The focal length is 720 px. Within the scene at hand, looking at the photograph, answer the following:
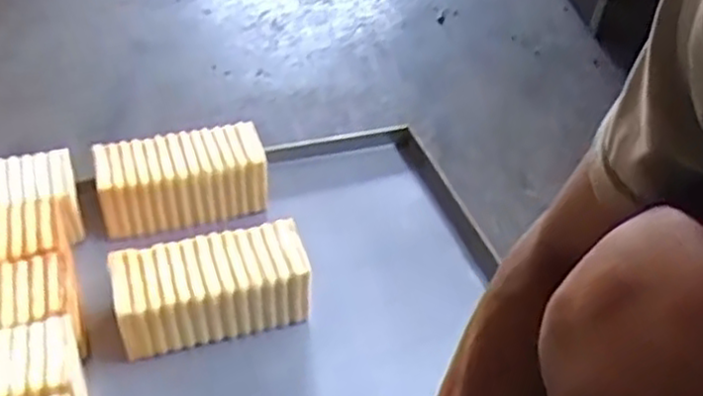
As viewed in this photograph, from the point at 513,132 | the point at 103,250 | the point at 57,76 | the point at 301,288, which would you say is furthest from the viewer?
the point at 57,76

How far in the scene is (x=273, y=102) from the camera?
1070mm

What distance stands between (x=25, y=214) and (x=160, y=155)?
0.604 ft

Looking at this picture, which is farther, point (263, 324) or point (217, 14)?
point (217, 14)

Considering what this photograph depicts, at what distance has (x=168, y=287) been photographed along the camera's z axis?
0.736 meters

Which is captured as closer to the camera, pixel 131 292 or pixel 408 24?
pixel 131 292

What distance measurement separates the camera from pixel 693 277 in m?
0.282

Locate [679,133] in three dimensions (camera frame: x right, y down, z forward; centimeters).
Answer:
(14.7, -2.9, 32.0)

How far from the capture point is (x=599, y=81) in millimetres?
1179

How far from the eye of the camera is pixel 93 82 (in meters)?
1.185

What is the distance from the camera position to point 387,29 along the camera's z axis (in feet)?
4.113

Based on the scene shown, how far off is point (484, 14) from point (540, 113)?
0.903 ft

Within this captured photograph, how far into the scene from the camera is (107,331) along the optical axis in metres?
0.783

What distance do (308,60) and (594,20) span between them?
0.503 meters

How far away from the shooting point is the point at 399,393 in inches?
28.04

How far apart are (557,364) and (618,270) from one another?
0.172 feet

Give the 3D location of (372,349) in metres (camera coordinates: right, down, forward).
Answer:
(0.022, 0.160, 0.753)

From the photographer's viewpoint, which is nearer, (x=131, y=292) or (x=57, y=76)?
(x=131, y=292)

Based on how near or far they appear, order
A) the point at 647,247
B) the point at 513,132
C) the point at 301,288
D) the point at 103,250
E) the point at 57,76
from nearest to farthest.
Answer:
the point at 647,247, the point at 301,288, the point at 103,250, the point at 513,132, the point at 57,76

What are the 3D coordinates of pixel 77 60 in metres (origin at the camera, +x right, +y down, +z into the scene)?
(-0.460, -0.231, 1.204)

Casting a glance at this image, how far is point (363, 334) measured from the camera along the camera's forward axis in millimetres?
768

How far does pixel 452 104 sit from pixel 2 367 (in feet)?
2.338

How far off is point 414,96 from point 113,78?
0.498 meters
